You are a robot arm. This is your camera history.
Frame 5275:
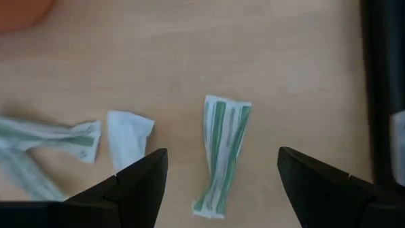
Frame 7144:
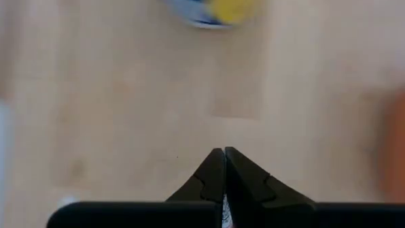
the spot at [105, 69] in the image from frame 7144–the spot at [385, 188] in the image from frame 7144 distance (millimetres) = 281
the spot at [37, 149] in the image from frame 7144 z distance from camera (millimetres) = 199
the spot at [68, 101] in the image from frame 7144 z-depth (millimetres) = 203
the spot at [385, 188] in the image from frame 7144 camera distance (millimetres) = 199
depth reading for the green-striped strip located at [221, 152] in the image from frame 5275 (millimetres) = 164
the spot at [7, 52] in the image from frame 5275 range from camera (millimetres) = 159
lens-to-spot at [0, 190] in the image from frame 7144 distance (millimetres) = 197
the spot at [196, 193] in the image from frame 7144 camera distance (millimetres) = 61
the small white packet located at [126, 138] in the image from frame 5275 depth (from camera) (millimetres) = 161
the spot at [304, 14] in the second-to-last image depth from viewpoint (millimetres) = 156
